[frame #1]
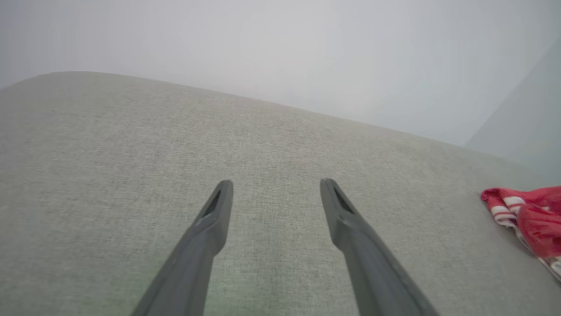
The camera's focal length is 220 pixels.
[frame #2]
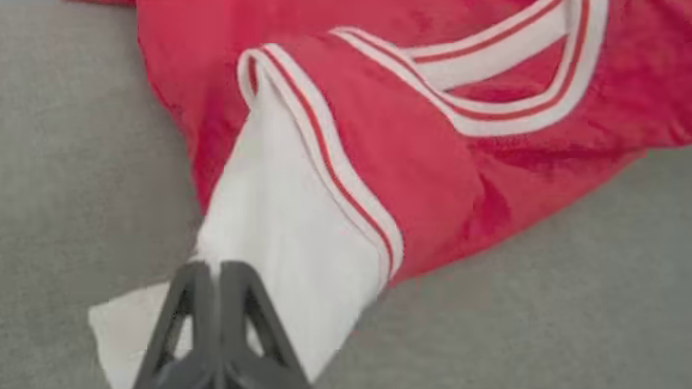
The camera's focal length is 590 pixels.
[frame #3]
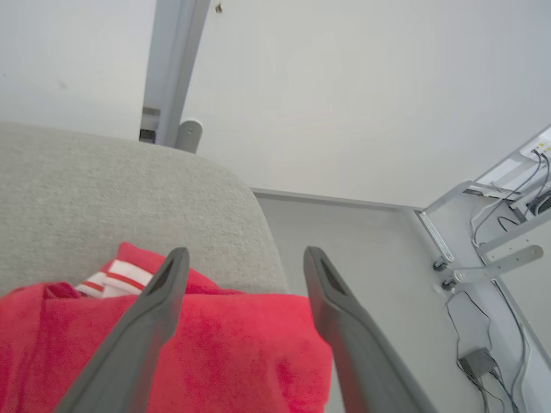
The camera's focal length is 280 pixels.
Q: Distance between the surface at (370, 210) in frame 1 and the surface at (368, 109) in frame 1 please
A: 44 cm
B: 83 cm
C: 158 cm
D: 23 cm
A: A
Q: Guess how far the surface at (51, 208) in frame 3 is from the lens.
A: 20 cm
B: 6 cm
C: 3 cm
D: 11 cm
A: A
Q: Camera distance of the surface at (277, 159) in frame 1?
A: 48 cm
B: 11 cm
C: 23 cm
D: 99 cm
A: C
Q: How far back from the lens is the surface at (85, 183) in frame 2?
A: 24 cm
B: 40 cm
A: A
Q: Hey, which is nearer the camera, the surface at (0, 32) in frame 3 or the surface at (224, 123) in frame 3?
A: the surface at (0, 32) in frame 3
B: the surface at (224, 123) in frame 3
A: A
